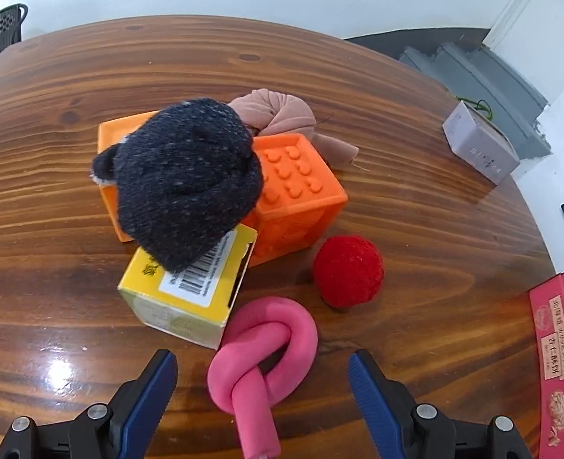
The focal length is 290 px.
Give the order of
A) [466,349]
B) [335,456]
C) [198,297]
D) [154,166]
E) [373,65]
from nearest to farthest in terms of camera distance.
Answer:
[154,166]
[198,297]
[335,456]
[466,349]
[373,65]

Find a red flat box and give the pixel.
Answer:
(558, 384)

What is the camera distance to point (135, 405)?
0.220 feet

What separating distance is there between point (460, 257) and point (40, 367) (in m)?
0.328

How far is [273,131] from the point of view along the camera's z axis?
0.581 ft

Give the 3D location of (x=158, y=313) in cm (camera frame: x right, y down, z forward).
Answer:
(-5.0, 3.3, 10.5)

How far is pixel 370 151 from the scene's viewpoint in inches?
10.59

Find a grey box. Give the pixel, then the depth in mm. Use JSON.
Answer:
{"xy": [481, 148], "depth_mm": 319}

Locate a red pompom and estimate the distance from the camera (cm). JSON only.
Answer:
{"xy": [348, 270], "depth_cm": 14.5}

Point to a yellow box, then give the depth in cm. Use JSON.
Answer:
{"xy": [187, 294], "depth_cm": 9.8}

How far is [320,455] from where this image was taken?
118 mm

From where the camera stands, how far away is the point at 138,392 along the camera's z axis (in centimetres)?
7.4

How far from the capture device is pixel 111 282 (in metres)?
0.139

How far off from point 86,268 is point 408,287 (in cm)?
21.4

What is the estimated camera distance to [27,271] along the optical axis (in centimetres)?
12.5

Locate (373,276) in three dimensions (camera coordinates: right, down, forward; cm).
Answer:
(4.8, 2.3, 14.5)

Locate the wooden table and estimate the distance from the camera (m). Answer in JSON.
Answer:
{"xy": [23, 238], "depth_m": 0.135}

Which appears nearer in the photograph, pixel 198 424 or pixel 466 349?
pixel 198 424

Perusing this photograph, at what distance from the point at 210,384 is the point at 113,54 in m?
0.391

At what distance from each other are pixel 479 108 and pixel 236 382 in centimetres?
138.9

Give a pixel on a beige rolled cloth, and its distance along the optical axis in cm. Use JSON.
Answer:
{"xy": [281, 110], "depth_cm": 17.9}

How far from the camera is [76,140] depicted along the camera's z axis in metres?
0.188
